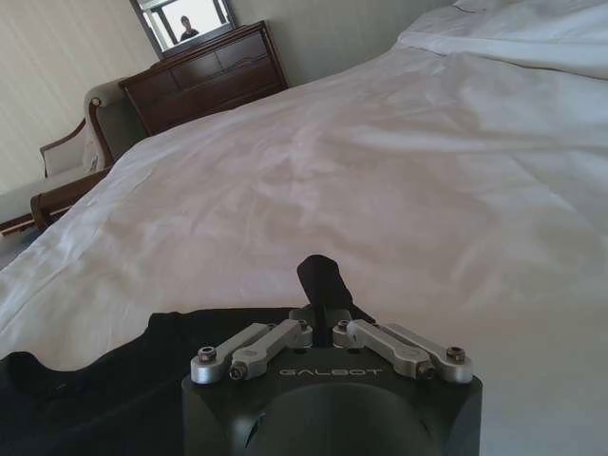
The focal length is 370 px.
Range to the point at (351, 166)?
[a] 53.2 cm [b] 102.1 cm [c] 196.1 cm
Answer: a
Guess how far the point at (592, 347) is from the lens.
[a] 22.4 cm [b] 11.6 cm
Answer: a
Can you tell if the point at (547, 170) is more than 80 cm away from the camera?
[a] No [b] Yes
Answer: a
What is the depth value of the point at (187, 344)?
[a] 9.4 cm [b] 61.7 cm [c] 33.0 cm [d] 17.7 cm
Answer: c
